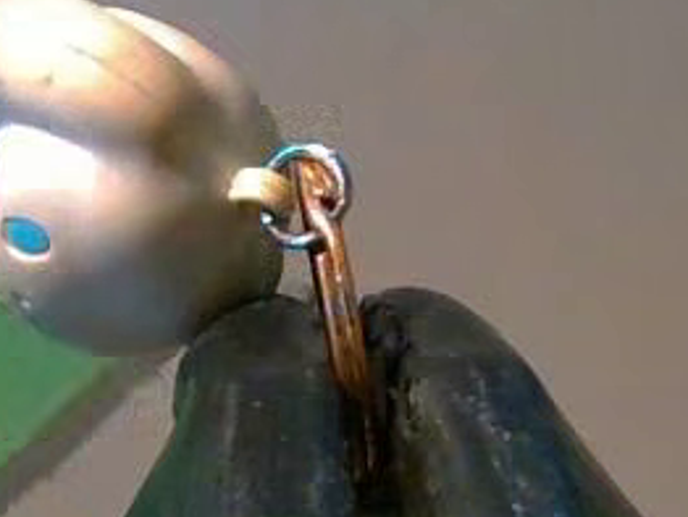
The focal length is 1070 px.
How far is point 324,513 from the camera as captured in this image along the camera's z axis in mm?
64

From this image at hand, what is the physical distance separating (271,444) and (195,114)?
0.030 m

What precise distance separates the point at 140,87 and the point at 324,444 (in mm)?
33

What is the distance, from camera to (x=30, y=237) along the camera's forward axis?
89 mm

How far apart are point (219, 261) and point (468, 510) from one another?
35 millimetres

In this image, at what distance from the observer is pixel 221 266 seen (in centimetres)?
9.1

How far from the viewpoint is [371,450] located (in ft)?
0.255

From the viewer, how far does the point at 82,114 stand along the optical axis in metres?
0.083

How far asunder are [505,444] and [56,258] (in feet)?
0.139

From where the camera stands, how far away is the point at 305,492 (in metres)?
0.065

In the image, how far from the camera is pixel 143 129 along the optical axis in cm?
8.4

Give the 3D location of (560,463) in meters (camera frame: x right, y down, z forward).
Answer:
(0.013, 0.013, 0.067)

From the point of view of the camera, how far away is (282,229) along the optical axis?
0.090 metres

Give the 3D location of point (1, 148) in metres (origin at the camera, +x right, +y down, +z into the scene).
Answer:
(-0.029, -0.009, 0.088)

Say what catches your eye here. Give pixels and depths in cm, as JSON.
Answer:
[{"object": "keys", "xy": [61, 192], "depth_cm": 8.6}]
